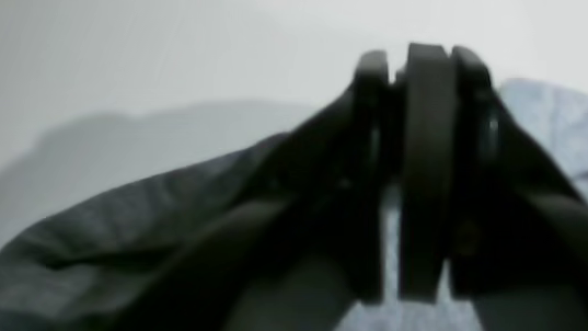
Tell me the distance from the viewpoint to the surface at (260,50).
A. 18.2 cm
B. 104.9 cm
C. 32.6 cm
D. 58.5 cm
C
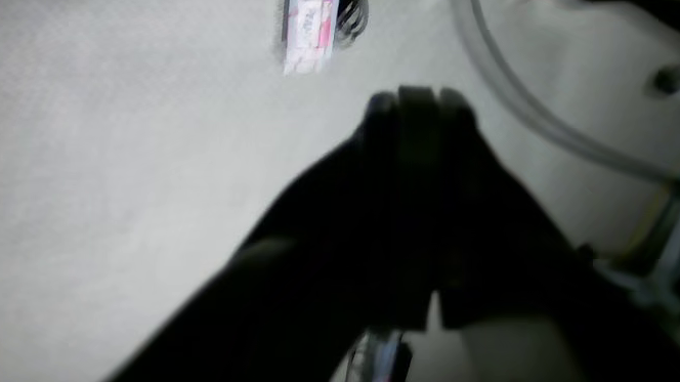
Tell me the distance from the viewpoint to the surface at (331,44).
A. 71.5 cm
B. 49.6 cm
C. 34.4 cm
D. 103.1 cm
A
